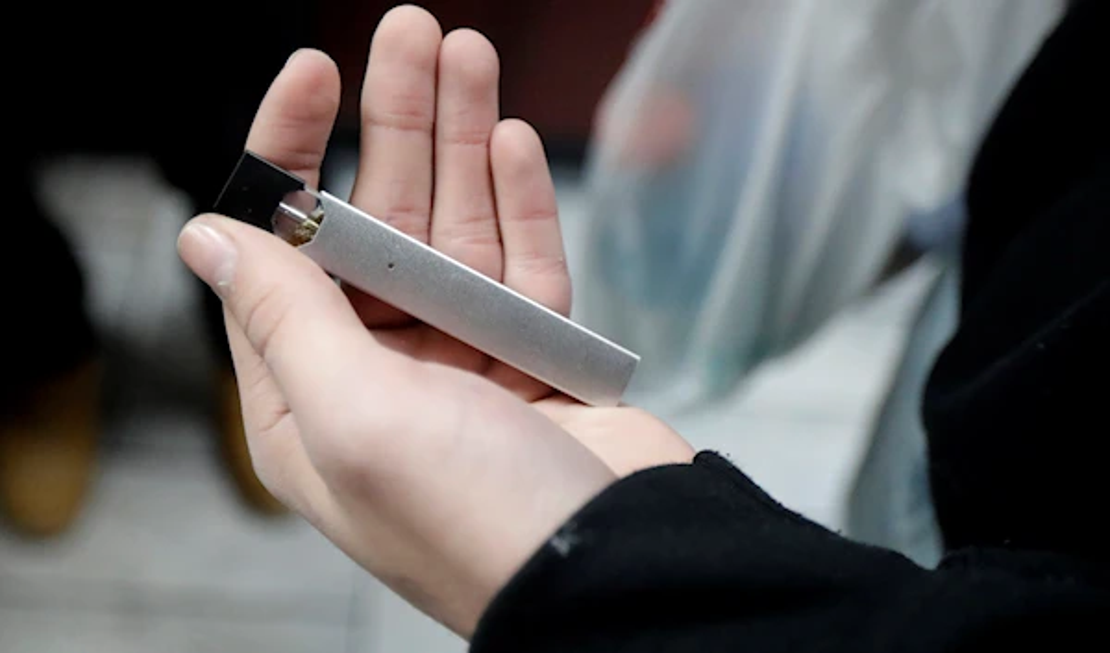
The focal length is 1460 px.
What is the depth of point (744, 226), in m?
0.434
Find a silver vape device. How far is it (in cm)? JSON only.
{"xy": [430, 285], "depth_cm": 30.4}
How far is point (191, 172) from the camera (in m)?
0.432
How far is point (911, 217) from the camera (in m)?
0.434
